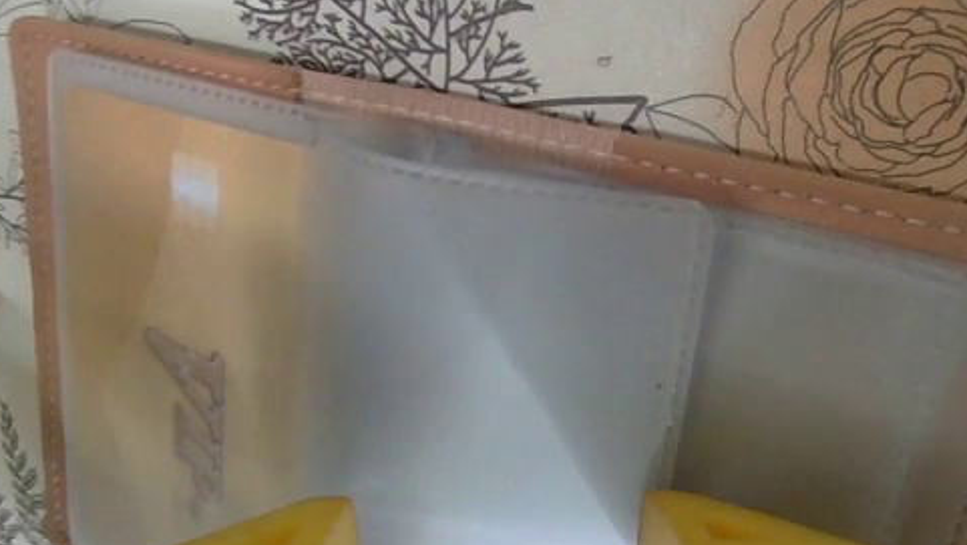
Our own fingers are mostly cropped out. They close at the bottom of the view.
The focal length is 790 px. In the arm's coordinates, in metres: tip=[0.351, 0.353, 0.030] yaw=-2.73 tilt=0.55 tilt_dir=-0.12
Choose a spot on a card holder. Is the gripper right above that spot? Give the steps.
Card holder: at (487, 322)
Going straight down, the gripper lands at: (518, 512)
Gap right in the image ~ -0.003 m
Gap up in the image ~ 0.025 m
Image right, in the arm's axes = (cos(yaw), sin(yaw)) = (cos(-2.73), sin(-2.73)) = (-0.916, -0.400)
Image up, in the arm's axes = (-sin(yaw), cos(yaw)) = (0.400, -0.916)
Move = gap right * image right + gap up * image up = -0.003 * (-0.916, -0.400) + 0.025 * (0.400, -0.916) = (0.013, -0.022) m
New position = tip + move = (0.351, 0.353) + (0.013, -0.022) = (0.364, 0.331) m
Distance to move = sqrt(0.013**2 + (-0.022)**2) = 0.026 m
Lined up (within 0.02 m)? 0.026 >= 0.02, so no
